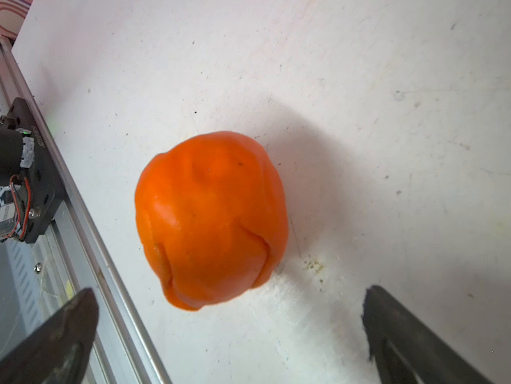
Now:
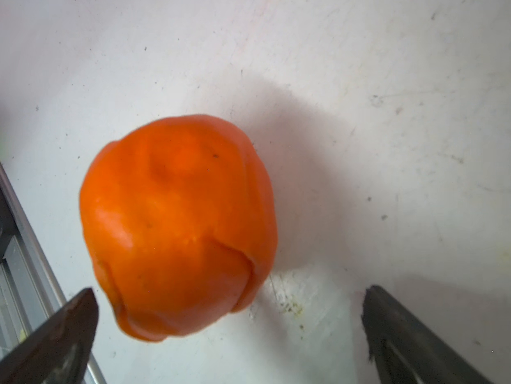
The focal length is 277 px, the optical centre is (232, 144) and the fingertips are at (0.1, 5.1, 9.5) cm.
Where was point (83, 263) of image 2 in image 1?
[128, 225]
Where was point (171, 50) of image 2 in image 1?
[217, 45]
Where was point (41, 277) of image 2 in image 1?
[87, 236]
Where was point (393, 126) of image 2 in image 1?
[412, 117]
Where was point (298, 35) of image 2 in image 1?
[333, 37]
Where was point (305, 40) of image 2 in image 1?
[339, 42]
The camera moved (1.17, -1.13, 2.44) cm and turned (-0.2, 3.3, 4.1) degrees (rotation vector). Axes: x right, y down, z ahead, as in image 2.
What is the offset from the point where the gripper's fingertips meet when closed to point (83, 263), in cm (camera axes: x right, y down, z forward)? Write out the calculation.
Same point in image 1: (128, 225)
Lens distortion: small
With the camera's turn undone = (128, 225) rotated by (0.2, -3.3, -4.1) degrees = (116, 234)
Disparity in x = 116 - 83 = 33 px
Pixels from centre = 116 - 232 = -116 px
Depth = (focal length × move right - pixels from centre × move ahead) / disparity = (277 × 1.17 - (-116) × 2.44) / 33 = (324.09 - (-283.04)) / 33 = 607.13 / 33 = 18.4 cm
Right of the camera ≈ -9.9 cm
Down from the camera ≈ 7.3 cm
Offset = (right, down, depth) - fingertips = (-9.9, 7.3, 18.4) - (0.1, 5.1, 9.5) = (-10.0, 2.2, 8.9) cm
Between the fingers? no
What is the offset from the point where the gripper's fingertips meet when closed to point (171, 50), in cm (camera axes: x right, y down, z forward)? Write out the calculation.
Same point in image 1: (217, 45)
Lens distortion: small
With the camera's turn undone = (217, 45) rotated by (0.2, -3.3, -4.1) degrees = (194, 45)
Disparity in x = 194 - 171 = 23 px
Pixels from centre = 194 - 232 = -38 px
Depth = (focal length × move right - pixels from centre × move ahead) / disparity = (277 × 1.17 - (-38) × 2.44) / 23 = (324.09 - (-92.72)) / 23 = 416.81 / 23 = 18.1 cm
Right of the camera ≈ -4.0 cm
Down from the camera ≈ -5.8 cm
Offset = (right, down, depth) - fingertips = (-4.0, -5.8, 18.1) - (0.1, 5.1, 9.5) = (-4.1, -10.9, 8.6) cm
Between the fingers? no
